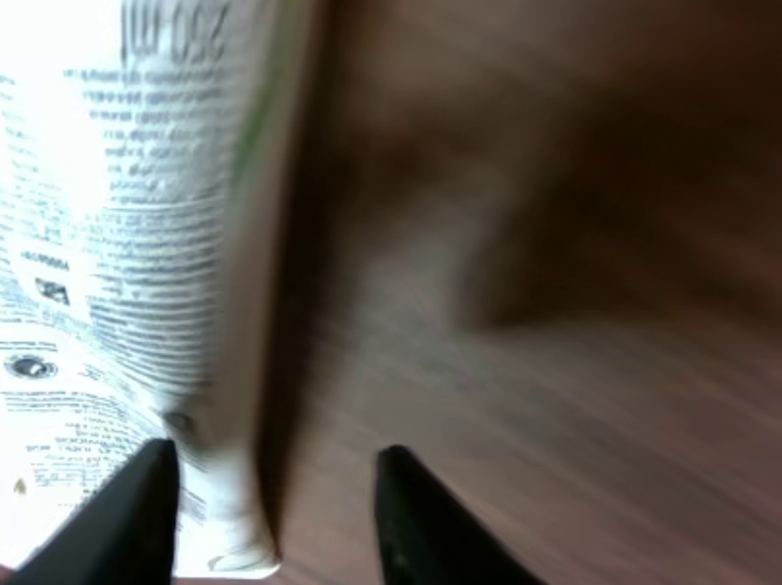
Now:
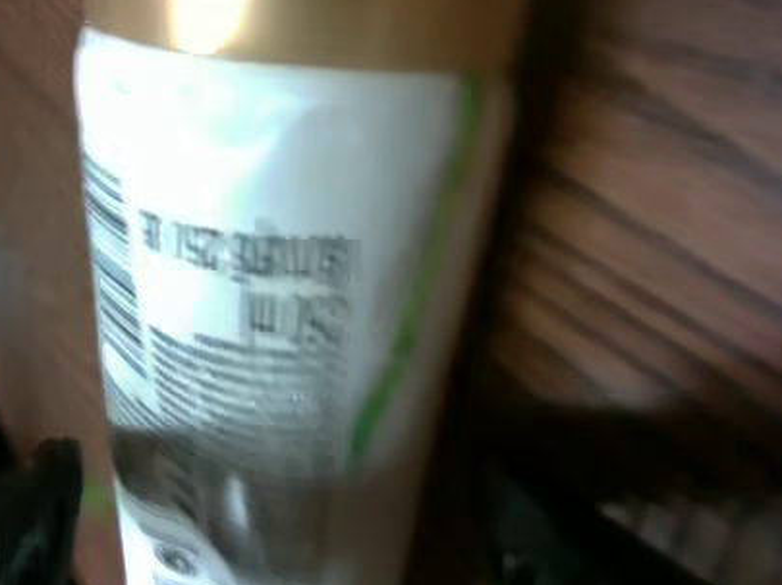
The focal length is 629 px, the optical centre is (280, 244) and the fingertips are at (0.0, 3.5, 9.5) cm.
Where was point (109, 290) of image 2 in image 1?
out of view
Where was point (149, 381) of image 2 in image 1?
out of view
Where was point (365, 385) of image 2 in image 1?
[247, 109]
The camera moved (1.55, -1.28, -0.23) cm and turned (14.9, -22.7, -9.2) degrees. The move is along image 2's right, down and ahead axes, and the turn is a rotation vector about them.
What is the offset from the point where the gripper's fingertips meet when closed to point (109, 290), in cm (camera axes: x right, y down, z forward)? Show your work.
Same point in image 1: out of view, so can't triangulate
Depth by eye ≈ 8.3 cm
Right of the camera = (x - centre x) * depth / focal length = (109 - 280) * 8.3 / 629 = -2.3 cm
Down from the camera = (y - centre y) * depth / focal length = (290 - 244) * 8.3 / 629 = 0.6 cm
From the fingertips = (right, down, depth) - fingertips = (-2.3, 0.6, 8.3) - (0.0, 3.5, 9.5) = (-2.3, -2.9, -1.2) cm
If I closed now, would that point be between the fingertips? no
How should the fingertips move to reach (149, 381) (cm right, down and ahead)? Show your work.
Same point in image 1: out of view, so can't triangulate
Depth by eye ≈ 8.2 cm
Right of the camera = (x - centre x) * depth / focal length = (149 - 280) * 8.2 / 629 = -1.7 cm
Down from the camera = (y - centre y) * depth / focal length = (381 - 244) * 8.2 / 629 = 1.8 cm
From the fingertips = (right, down, depth) - fingertips = (-1.7, 1.8, 8.2) - (0.0, 3.5, 9.5) = (-1.7, -1.7, -1.3) cm
If I closed now, would that point be between the fingertips? no
